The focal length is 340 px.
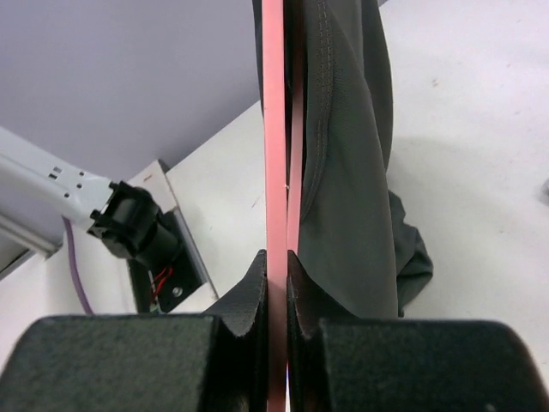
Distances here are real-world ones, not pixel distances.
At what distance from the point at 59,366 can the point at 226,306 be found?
0.059m

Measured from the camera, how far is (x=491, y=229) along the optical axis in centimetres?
35.8

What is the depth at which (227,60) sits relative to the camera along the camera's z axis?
71.1 centimetres

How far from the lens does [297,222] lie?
0.606ft

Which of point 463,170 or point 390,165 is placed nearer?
point 463,170

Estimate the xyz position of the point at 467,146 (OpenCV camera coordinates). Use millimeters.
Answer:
(241, -84, 433)

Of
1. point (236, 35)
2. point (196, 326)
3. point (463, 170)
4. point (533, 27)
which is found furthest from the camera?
point (236, 35)

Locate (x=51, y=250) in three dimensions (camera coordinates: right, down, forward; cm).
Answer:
(-49.8, 8.4, 72.4)

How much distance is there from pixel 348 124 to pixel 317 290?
0.105 meters

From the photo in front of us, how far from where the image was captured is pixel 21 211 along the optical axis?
677 mm

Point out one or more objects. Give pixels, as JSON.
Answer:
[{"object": "stiff hanger", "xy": [274, 129]}]

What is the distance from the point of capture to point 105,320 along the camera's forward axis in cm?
3.5

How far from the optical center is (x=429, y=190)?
42.0cm

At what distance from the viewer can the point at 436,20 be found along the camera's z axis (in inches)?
24.60

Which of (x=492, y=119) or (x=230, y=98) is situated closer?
(x=492, y=119)

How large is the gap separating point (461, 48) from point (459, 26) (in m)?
0.069

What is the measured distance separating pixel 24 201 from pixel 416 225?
2.406 ft

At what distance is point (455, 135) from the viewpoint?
452mm
